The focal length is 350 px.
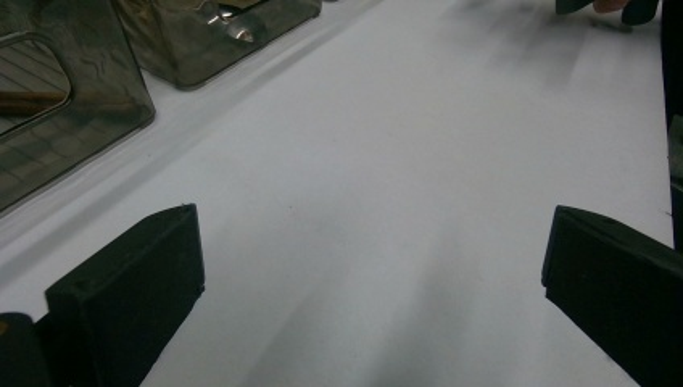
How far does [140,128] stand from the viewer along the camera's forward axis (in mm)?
189

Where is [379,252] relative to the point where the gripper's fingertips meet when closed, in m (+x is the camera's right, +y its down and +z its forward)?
(0.007, 0.018, 0.040)

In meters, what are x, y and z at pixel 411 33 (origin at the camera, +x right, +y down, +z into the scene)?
(0.057, -0.132, 0.287)

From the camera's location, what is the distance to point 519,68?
0.263 m

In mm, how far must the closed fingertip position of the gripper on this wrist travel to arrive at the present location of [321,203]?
57

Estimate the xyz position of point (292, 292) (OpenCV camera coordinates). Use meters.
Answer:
(-0.020, 0.039, 0.139)

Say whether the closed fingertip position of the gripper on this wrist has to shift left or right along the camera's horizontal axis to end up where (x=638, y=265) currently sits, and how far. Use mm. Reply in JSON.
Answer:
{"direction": "right", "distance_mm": 44}

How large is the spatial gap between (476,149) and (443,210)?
0.053m

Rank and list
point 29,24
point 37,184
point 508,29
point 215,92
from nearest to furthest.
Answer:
1. point 29,24
2. point 37,184
3. point 215,92
4. point 508,29

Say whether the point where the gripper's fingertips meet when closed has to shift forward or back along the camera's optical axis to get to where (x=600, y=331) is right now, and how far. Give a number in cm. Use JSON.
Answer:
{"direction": "back", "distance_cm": 4.2}

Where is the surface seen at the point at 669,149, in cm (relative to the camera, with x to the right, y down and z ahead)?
(20.3, -2.8, 21.5)

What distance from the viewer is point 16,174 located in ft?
0.481

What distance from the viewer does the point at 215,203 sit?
163 millimetres

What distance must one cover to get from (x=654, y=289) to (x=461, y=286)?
0.291 feet

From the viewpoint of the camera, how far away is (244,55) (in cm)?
23.6

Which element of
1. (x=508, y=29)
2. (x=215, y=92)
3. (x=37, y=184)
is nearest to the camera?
(x=37, y=184)

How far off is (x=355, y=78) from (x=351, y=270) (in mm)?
143

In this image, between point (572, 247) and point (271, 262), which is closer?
point (572, 247)

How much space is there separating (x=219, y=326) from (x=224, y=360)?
0.48 inches

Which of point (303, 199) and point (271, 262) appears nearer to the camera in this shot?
point (271, 262)

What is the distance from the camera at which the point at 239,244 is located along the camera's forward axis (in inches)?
5.91

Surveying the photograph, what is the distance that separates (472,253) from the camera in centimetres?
15.6

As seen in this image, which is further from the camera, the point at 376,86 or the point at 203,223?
the point at 376,86

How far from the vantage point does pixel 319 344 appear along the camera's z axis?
0.417 ft

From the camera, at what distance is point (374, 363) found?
124 mm

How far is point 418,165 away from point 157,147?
0.454 ft

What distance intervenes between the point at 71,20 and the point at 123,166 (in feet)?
0.215
